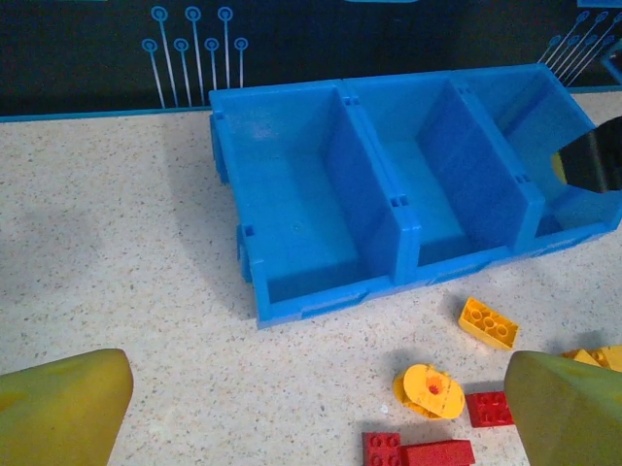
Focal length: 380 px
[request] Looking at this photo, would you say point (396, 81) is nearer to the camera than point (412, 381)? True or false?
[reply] false
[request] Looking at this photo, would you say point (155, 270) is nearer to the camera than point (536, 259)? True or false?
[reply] true
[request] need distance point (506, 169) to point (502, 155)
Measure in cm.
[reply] Somewhere around 1.8cm.
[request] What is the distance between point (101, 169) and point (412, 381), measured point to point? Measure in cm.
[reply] They're about 42.9cm apart.
